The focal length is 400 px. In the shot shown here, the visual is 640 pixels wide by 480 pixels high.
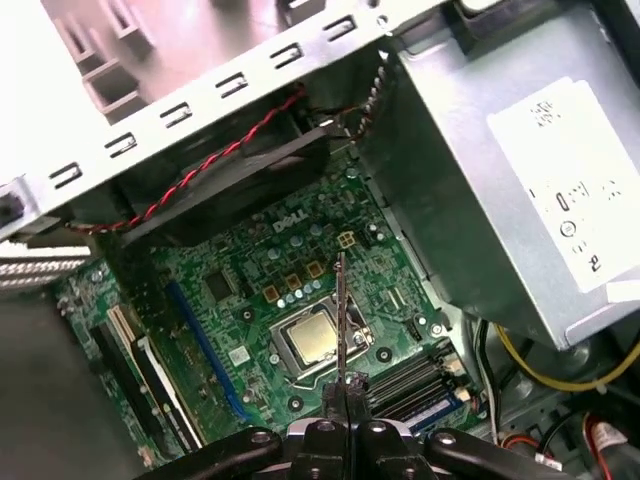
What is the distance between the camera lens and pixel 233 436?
105 mm

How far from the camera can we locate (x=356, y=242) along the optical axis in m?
0.295

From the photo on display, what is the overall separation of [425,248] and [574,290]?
119 mm

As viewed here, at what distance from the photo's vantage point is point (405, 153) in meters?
0.207

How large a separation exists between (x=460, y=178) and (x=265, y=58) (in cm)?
8.8

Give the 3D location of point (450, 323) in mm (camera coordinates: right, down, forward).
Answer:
(101, 61, 305)

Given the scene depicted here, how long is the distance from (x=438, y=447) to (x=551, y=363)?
0.250 m

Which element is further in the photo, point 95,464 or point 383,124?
point 95,464

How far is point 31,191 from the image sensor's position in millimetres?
137

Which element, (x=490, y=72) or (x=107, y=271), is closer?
(x=490, y=72)

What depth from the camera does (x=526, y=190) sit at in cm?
15.4

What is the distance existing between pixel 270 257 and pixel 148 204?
13.8 centimetres

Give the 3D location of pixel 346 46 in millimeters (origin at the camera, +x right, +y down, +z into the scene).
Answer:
(9, -71, 141)

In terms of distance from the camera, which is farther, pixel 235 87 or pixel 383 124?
pixel 383 124

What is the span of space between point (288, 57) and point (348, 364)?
22.0 cm

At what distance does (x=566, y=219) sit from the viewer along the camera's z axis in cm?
15.4

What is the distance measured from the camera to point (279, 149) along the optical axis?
0.498ft

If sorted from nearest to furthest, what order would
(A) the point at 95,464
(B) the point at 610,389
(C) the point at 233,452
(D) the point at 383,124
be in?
1. (C) the point at 233,452
2. (D) the point at 383,124
3. (A) the point at 95,464
4. (B) the point at 610,389

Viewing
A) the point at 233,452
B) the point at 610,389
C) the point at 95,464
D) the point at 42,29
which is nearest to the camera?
the point at 233,452

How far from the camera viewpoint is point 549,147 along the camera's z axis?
154 millimetres

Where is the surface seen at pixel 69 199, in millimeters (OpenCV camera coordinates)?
(-88, -16, 137)

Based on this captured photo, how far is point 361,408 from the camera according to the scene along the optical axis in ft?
0.445

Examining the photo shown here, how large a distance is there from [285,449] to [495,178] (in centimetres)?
12.3
